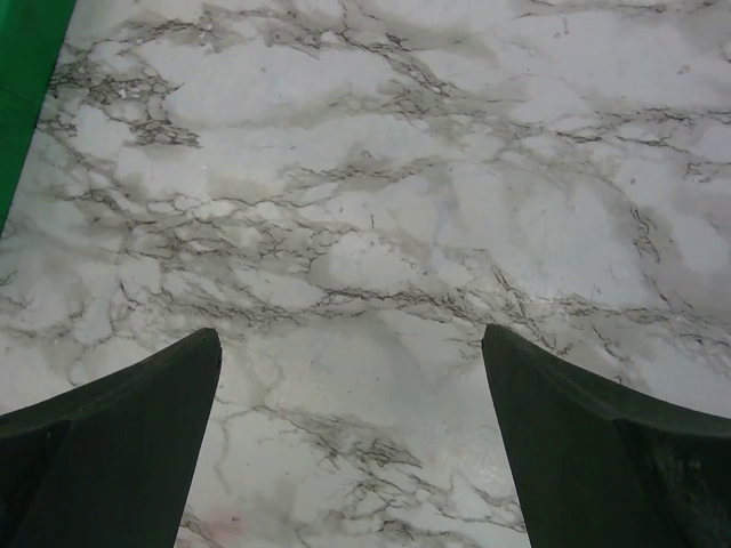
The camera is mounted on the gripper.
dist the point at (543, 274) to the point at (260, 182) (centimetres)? The distance is about 22.8 centimetres.
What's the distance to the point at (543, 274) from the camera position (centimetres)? Somewhere near 32.0 centimetres.
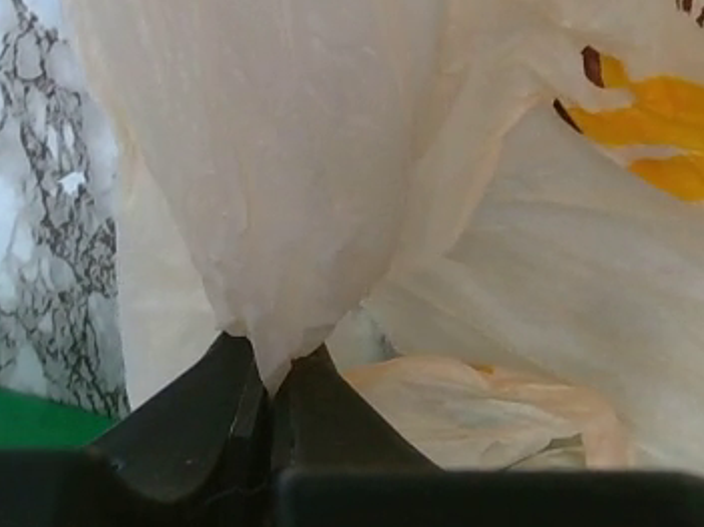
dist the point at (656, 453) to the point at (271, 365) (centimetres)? The distance is about 12.7 centimetres.
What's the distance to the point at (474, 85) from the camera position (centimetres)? Somewhere near 17.0 centimetres.
